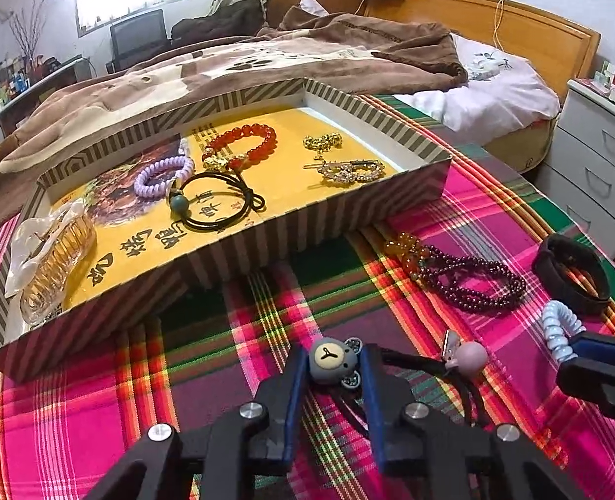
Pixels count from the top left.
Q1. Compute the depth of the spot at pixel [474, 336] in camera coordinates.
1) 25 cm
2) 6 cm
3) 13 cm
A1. 3

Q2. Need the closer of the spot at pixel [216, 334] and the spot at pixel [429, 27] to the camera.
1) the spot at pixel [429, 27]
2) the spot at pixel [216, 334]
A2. 2

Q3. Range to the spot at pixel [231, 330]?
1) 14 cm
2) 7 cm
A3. 1

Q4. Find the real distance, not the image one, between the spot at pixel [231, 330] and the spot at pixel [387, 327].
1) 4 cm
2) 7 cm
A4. 2

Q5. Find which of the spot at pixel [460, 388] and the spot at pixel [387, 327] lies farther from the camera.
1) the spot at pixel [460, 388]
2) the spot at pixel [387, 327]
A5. 2

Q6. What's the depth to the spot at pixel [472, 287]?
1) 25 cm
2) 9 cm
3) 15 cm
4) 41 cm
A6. 3

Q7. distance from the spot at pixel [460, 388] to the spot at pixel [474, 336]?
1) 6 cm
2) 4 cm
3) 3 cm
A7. 3

